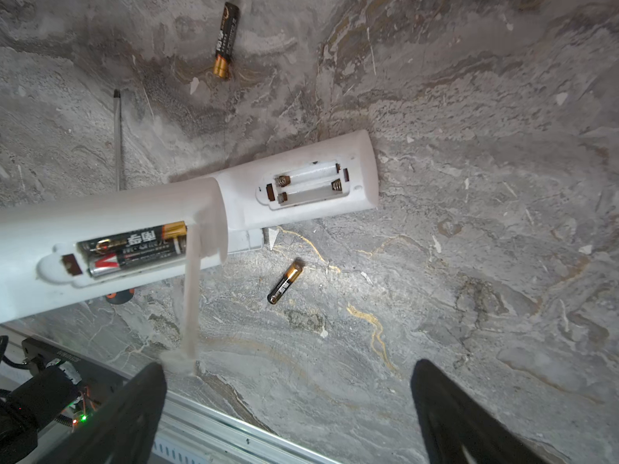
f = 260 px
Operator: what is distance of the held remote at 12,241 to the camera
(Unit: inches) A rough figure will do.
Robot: Approximately 4 in.
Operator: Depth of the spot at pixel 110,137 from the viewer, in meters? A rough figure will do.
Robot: Estimated at 0.23 m.
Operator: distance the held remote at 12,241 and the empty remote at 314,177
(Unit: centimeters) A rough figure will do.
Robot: I get 16 cm.
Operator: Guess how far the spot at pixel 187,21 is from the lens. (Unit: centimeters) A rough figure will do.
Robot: It's 19 cm away.
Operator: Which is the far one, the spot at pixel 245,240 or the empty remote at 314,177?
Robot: I think the spot at pixel 245,240.
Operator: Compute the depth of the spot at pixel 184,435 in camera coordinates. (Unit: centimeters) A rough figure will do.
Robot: Its depth is about 33 cm.
